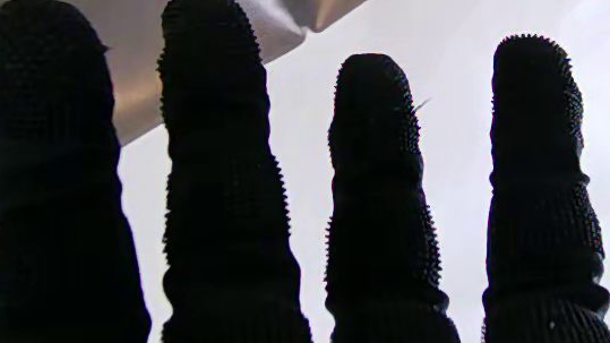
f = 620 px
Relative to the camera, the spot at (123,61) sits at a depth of 19.7 inches.
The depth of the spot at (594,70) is 28.1 inches.
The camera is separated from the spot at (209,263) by 3.6 inches.
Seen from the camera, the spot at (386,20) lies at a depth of 23.5 inches.
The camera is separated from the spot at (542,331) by 3.9 inches.
